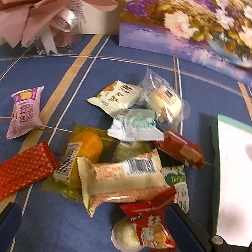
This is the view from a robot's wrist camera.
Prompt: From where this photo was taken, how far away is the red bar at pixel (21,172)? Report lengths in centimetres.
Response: Roughly 18.3 cm.

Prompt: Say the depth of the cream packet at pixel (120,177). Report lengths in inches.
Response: Approximately 6.4 in.

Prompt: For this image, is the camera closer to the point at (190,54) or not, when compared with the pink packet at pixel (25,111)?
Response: Nope

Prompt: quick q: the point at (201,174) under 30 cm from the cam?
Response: Yep

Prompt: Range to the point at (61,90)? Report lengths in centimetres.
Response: Looks like 28.8 cm.

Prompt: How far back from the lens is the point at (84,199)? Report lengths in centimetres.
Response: 15.4 cm.

